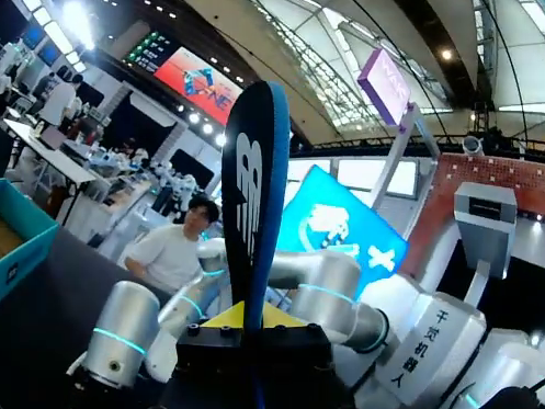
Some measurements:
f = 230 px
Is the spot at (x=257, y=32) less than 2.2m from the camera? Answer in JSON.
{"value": false}
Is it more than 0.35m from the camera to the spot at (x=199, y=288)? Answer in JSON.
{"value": true}
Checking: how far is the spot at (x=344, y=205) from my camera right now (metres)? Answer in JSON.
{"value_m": 1.50}
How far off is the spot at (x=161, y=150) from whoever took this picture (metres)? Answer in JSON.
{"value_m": 6.05}
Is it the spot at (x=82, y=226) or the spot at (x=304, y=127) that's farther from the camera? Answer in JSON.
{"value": "spot at (x=304, y=127)"}
